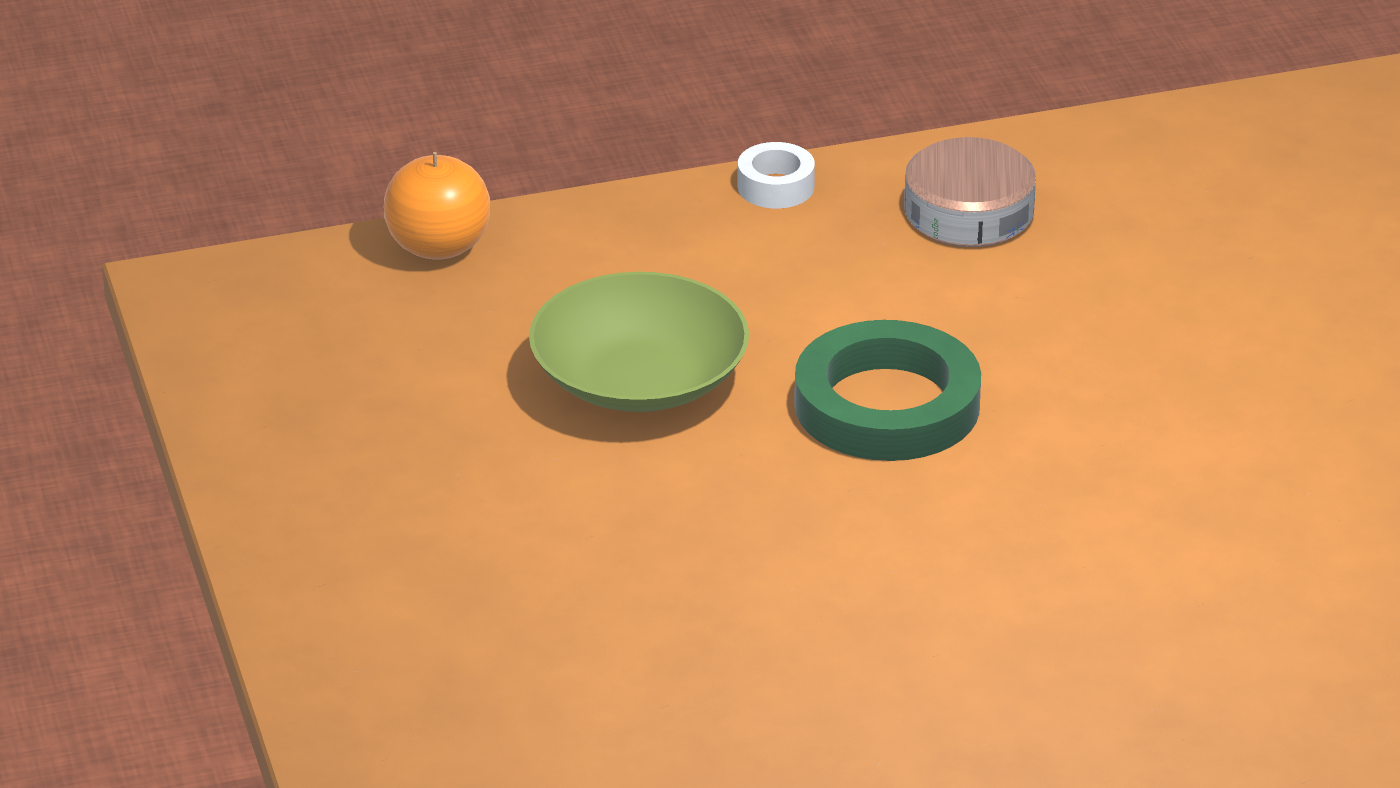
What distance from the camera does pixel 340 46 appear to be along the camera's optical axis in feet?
15.558

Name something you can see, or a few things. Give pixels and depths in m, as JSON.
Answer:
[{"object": "bowl", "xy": [639, 340], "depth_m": 2.926}]

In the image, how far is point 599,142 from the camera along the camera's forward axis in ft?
15.085

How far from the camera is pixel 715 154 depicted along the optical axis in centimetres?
458.0

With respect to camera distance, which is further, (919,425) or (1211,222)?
(1211,222)

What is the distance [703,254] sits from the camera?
3.010 metres

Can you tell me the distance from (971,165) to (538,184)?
1.545 metres

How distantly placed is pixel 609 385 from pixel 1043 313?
0.942 ft

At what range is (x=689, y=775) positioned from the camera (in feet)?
8.518

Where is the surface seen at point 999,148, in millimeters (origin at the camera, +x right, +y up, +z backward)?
(196, 161, -3047)

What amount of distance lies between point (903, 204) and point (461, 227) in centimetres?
29.9

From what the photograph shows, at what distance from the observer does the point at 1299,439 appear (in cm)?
284.9

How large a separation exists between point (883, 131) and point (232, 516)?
191.4cm

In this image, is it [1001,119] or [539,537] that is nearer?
[539,537]

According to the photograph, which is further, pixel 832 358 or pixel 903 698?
pixel 832 358

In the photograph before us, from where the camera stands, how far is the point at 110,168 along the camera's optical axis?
14.963 ft

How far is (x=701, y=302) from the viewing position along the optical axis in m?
2.924

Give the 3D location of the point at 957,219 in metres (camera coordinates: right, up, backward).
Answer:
(0.166, 0.113, -3.000)
